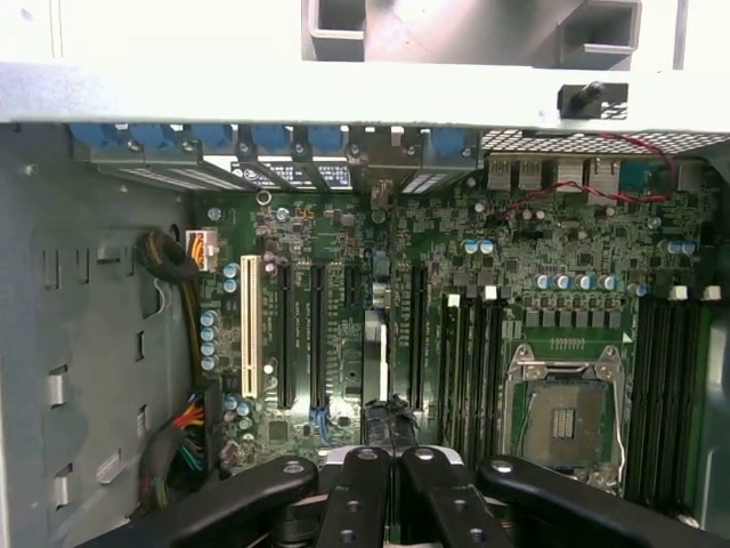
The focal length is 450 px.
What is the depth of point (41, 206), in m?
0.151
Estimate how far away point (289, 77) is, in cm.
12.1
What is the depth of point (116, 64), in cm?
12.0
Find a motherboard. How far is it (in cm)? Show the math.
Position in the image: (475, 301)
Edge pixels: (203, 344), (670, 332)
Size in pixels = √((670 − 203)² + (344 − 332)²) = 467 px
Physical size ≈ 29.1 cm
Distance from the camera = focal length × physical size / size in pixels = 450 × 29.1 / 467 = 28.0 cm
